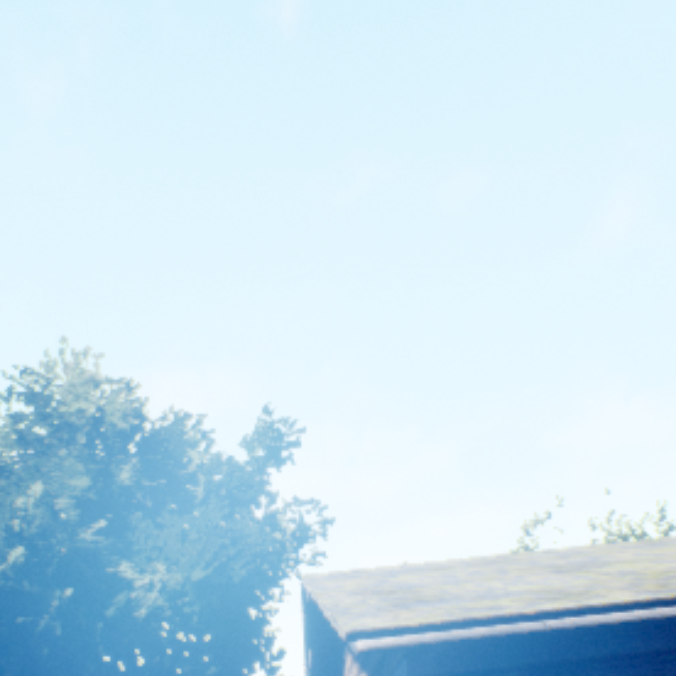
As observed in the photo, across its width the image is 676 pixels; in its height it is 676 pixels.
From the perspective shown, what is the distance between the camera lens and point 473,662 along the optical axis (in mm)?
6462

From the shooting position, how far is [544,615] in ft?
18.0

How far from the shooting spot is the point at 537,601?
5.97 metres

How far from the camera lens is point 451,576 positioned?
908 centimetres

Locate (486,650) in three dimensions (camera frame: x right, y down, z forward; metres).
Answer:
(1.29, 2.80, 6.53)

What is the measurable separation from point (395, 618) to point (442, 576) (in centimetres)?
368

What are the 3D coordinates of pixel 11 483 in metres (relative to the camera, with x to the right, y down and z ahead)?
(-15.74, 7.40, 36.10)

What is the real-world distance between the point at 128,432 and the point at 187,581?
9.82 metres

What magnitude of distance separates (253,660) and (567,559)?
101ft

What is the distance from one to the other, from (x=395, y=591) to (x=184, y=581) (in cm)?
3022

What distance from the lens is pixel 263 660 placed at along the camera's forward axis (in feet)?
128

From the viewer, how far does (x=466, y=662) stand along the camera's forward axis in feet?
21.2

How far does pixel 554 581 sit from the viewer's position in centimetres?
737

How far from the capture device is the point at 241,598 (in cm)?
3367

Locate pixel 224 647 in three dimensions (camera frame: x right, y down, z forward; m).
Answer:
(-5.83, 16.22, 37.57)

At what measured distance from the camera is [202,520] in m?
33.1
